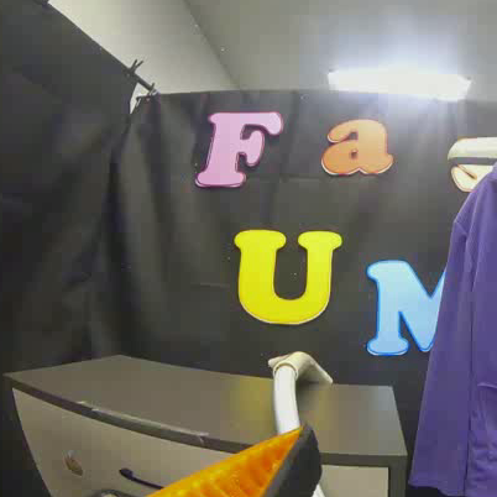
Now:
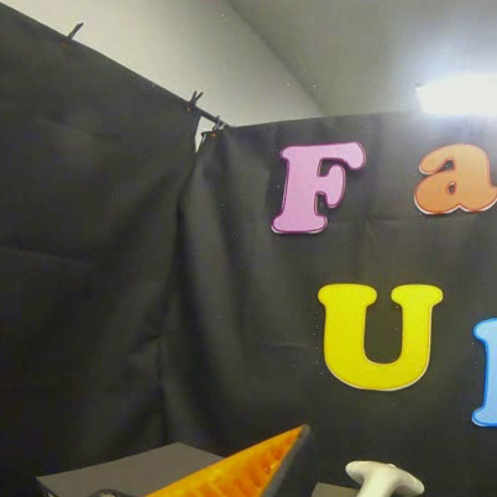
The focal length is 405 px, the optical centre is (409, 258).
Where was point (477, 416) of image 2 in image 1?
[372, 345]
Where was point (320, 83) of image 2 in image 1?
[239, 60]
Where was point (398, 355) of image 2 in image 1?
[303, 292]
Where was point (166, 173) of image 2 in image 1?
[105, 130]
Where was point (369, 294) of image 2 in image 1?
[278, 239]
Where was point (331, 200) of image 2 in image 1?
[251, 160]
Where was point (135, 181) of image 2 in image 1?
[81, 135]
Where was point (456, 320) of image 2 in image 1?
[353, 262]
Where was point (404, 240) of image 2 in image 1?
[311, 195]
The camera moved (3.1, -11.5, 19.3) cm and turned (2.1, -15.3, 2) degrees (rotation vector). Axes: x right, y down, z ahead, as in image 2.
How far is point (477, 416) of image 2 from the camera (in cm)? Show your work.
In image 1: (372, 345)
Lens distortion: too large to triangulate
Depth ≈ 87.8 cm
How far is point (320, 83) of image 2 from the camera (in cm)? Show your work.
In image 1: (239, 60)
Lens distortion: too large to triangulate
Depth ≈ 274.7 cm
